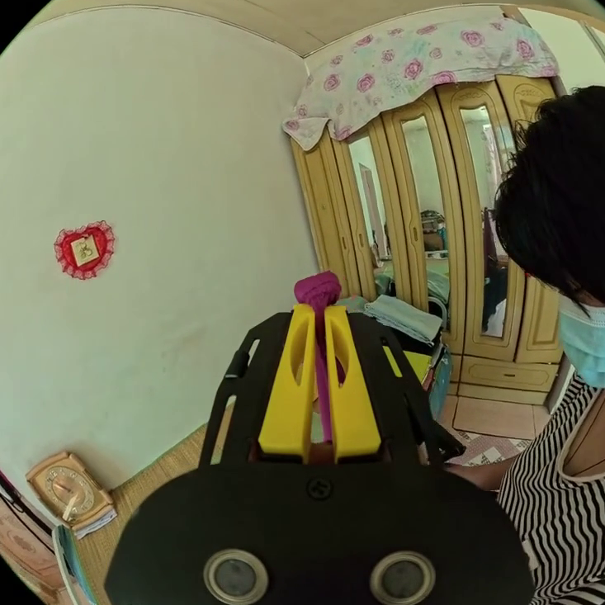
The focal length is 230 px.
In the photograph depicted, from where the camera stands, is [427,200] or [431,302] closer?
[427,200]

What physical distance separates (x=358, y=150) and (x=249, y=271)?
4.003 feet

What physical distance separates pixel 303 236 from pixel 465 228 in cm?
131.6

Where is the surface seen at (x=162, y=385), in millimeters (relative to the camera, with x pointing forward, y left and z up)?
(1151, 813, -465)

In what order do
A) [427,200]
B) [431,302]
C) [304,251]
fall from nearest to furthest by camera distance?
[427,200] → [431,302] → [304,251]

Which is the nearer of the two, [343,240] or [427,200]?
[427,200]

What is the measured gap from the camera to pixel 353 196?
1644 mm

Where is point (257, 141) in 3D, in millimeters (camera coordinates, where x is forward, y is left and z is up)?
(1584, 378, 1274)

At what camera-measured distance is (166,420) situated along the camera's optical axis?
1142mm

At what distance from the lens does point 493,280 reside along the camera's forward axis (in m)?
1.248

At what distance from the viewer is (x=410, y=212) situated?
56.97 inches

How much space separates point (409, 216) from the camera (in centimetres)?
146.3

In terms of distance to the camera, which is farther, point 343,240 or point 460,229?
point 343,240

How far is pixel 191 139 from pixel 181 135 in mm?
77

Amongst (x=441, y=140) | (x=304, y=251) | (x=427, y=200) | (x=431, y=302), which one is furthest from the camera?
(x=304, y=251)

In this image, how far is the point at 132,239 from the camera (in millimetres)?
1033

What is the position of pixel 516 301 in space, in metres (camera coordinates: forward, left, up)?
(1.144, -1.424, 0.022)

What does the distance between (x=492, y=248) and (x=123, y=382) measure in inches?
92.04

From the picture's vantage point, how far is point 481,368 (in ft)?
5.101

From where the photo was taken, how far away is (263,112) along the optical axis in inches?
62.29

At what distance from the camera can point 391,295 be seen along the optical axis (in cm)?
183.8

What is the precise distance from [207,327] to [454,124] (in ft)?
6.636

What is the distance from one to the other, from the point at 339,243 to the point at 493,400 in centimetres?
206.8
